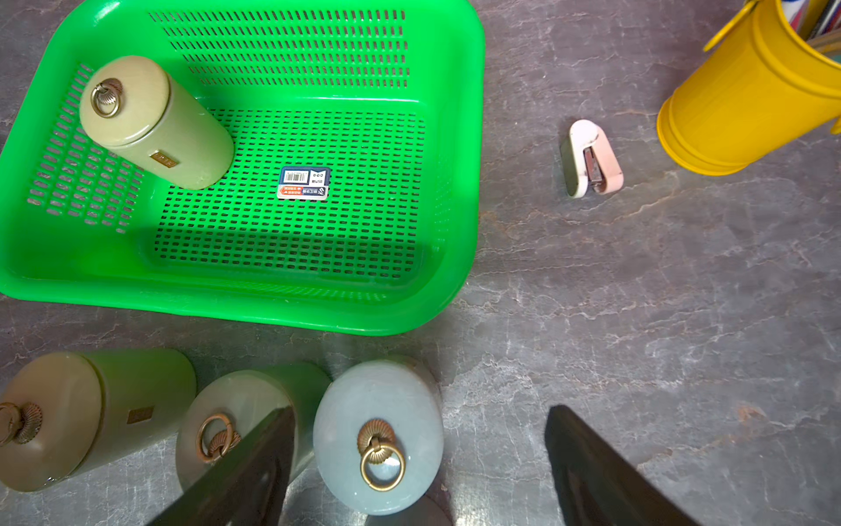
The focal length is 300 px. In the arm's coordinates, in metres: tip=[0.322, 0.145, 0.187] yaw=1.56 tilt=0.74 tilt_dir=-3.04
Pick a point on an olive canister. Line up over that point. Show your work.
Olive canister: at (83, 420)
Going straight down, the gripper lands at: (431, 389)
Offset right in the image ≈ -0.229 m
Offset up in the image ≈ -0.022 m
Image right, in the arm's axes = (cos(yaw), sin(yaw)) = (cos(1.56), sin(1.56)) = (0.011, 1.000)
Image up, in the arm's axes = (-sin(yaw), cos(yaw)) = (-1.000, 0.011)
Move = offset right × image right + offset up × image up = -0.229 × (0.011, 1.000) + (-0.022) × (-1.000, 0.011) = (0.019, -0.229) m
New position = tip + move = (0.322, 0.145) + (0.019, -0.229) = (0.341, -0.084) m
Distance to move = √(0.019² + (-0.229)²) = 0.230 m
Lined up to begin with (within 0.02 m)? 0.230 ≥ 0.02, so no
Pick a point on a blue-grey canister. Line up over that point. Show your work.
Blue-grey canister: at (378, 438)
Going straight down, the gripper lands at: (431, 389)
Offset right in the image ≈ -0.030 m
Offset up in the image ≈ -0.024 m
Image right, in the arm's axes = (cos(yaw), sin(yaw)) = (cos(1.56), sin(1.56)) = (0.011, 1.000)
Image up, in the arm's axes = (-sin(yaw), cos(yaw)) = (-1.000, 0.011)
Move = offset right × image right + offset up × image up = -0.030 × (0.011, 1.000) + (-0.024) × (-1.000, 0.011) = (0.024, -0.030) m
New position = tip + move = (0.322, 0.145) + (0.024, -0.030) = (0.346, 0.115) m
Distance to move = √(0.024² + (-0.030)²) = 0.038 m
Lined up to begin with (within 0.02 m)? 0.038 ≥ 0.02, so no
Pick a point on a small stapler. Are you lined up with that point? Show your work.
Small stapler: at (588, 160)
Going straight down, the gripper lands at: (431, 389)
Offset right in the image ≈ 0.144 m
Offset up in the image ≈ 0.181 m
Image right, in the arm's axes = (cos(yaw), sin(yaw)) = (cos(1.56), sin(1.56)) = (0.011, 1.000)
Image up, in the arm's axes = (-sin(yaw), cos(yaw)) = (-1.000, 0.011)
Move = offset right × image right + offset up × image up = 0.144 × (0.011, 1.000) + 0.181 × (-1.000, 0.011) = (-0.179, 0.146) m
New position = tip + move = (0.322, 0.145) + (-0.179, 0.146) = (0.143, 0.291) m
Distance to move = √((-0.179)² + 0.146²) = 0.231 m
Lined up (within 0.02 m)? 0.231 ≥ 0.02, so no
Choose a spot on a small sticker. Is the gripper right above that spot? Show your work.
Small sticker: at (304, 183)
Going straight down, the gripper lands at: (431, 389)
Offset right in the image ≈ -0.138 m
Offset up in the image ≈ 0.178 m
Image right, in the arm's axes = (cos(yaw), sin(yaw)) = (cos(1.56), sin(1.56)) = (0.011, 1.000)
Image up, in the arm's axes = (-sin(yaw), cos(yaw)) = (-1.000, 0.011)
Move = offset right × image right + offset up × image up = -0.138 × (0.011, 1.000) + 0.178 × (-1.000, 0.011) = (-0.180, -0.136) m
New position = tip + move = (0.322, 0.145) + (-0.180, -0.136) = (0.142, 0.009) m
Distance to move = √((-0.180)² + (-0.136)²) = 0.226 m
Lined up (within 0.02 m)? 0.226 ≥ 0.02, so no
